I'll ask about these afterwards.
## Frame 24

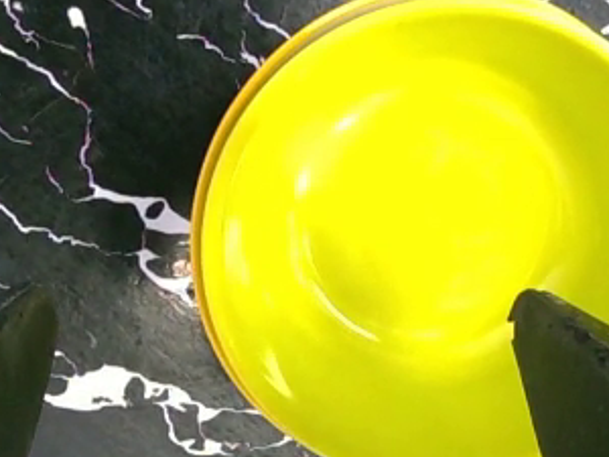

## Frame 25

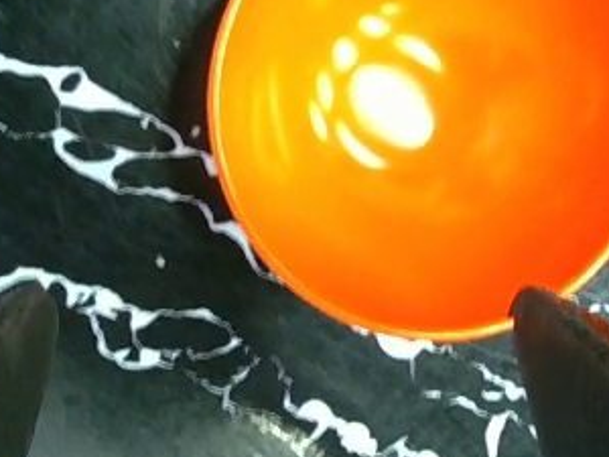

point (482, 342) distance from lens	13.2cm
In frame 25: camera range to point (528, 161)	21.3cm
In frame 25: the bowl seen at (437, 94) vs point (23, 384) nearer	point (23, 384)
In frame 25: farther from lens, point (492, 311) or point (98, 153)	point (98, 153)
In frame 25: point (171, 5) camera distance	22.3cm
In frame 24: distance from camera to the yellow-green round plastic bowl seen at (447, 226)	22.4cm
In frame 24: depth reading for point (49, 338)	13.6cm
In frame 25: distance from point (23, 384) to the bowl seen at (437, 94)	13.6cm
